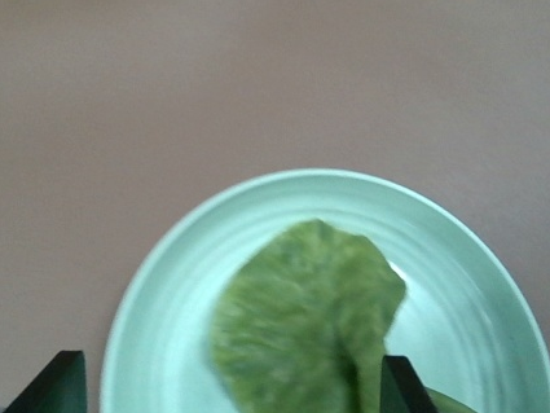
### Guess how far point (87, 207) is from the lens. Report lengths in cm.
25.4

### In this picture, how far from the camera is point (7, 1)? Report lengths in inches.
11.5

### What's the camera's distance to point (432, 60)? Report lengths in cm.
31.8

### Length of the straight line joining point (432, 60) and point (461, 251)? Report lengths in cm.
13.8

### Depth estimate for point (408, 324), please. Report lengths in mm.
243

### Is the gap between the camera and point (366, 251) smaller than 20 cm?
no

